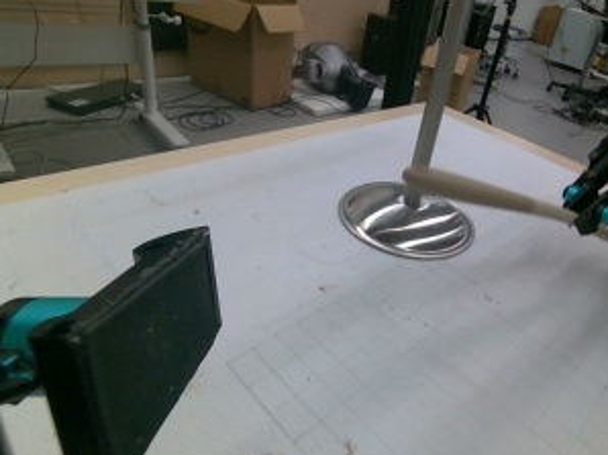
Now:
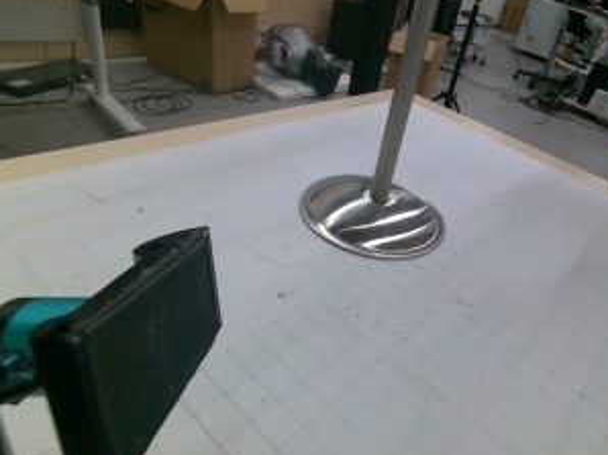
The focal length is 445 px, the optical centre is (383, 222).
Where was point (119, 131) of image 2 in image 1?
[165, 145]
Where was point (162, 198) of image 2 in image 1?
[215, 202]
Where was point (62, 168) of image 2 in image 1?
[129, 175]
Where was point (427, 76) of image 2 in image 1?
[459, 89]
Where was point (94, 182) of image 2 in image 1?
[157, 188]
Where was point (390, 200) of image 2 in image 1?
[423, 206]
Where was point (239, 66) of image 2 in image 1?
[277, 83]
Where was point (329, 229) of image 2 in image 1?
[366, 231]
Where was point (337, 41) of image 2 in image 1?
[371, 57]
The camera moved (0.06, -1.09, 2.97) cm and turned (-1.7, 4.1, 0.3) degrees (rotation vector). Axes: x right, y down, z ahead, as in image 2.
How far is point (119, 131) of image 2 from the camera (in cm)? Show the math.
Same point in image 1: (165, 145)
Lens distortion: small
With the camera's turn undone = (165, 145) rotated by (1.7, -4.1, -0.3) degrees = (122, 129)
Disparity in x = 122 − 119 = 3 px, too small to triangulate
Depth by eye ≈ 175.9 cm
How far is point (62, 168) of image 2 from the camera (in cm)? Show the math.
Same point in image 1: (129, 175)
Lens distortion: small
With the camera's turn undone = (129, 175) rotated by (1.7, -4.1, -0.3) degrees = (84, 161)
Disparity in x = 84 − 62 = 22 px
Pixels from centre = 84 − 383 = -299 px
Depth = (focal length × move right − pixels from centre × move ahead) ÷ disparity = (445 × 0.06 − (-299) × 2.97) ÷ 22 = (26.7 − (-888.03)) ÷ 22 = 914.73 ÷ 22 = 41.6 cm
